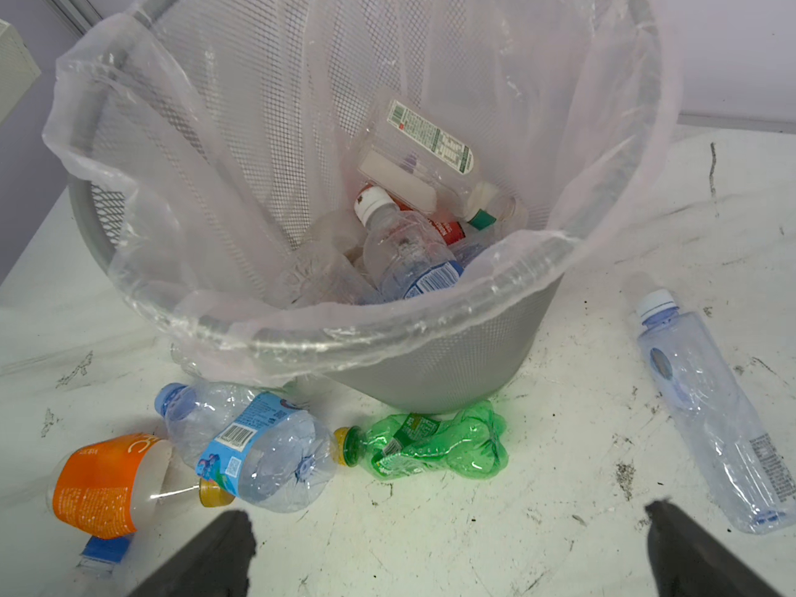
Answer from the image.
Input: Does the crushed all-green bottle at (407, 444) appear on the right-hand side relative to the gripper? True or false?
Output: false
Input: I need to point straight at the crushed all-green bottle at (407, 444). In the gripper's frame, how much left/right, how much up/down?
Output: left 2.6 cm, down 17.2 cm
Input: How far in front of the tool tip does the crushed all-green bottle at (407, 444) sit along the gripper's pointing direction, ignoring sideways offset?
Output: about 19.0 cm
